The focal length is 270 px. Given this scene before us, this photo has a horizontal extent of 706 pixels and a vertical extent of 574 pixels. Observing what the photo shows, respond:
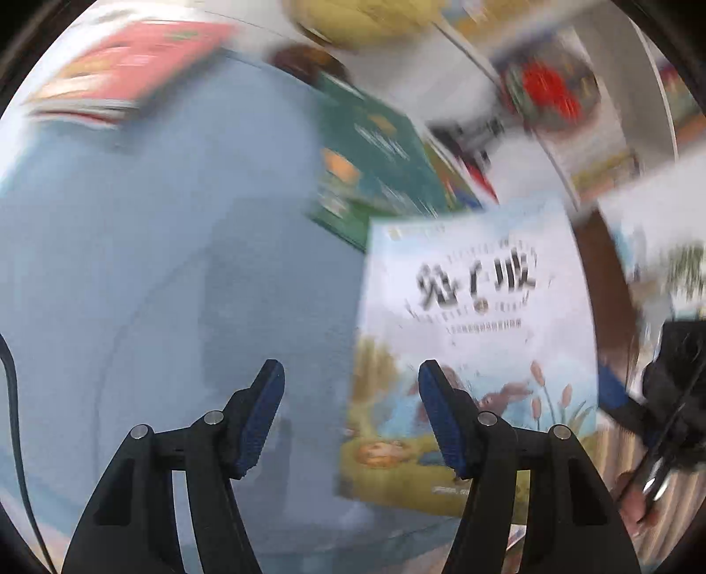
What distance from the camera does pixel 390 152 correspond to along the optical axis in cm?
28.6

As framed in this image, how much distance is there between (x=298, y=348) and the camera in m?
0.176

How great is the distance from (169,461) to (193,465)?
16 mm

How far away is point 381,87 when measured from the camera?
39.8 cm

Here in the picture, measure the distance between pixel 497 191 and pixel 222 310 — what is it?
2.160ft

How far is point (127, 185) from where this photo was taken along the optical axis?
131 millimetres

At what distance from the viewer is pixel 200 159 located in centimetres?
16.8

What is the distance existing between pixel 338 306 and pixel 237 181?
0.124m

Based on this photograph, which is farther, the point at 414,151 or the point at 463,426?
the point at 414,151

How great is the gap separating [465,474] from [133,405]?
16.2 centimetres

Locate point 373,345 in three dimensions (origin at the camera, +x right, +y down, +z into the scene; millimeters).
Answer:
(17, 37, 198)

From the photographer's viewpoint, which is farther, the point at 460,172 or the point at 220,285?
the point at 460,172

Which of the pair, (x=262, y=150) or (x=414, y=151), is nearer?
(x=262, y=150)

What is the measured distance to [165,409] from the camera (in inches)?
4.63

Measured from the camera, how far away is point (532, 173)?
1.588 ft

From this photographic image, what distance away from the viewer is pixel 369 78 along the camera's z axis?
0.384m

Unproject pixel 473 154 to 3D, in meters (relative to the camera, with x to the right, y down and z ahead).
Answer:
(0.257, -0.292, 0.470)

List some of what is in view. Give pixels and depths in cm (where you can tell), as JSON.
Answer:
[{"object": "red book", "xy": [128, 66]}, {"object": "green book", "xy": [375, 163], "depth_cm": 26.1}, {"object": "blue table cloth", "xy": [154, 265], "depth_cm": 13.6}]
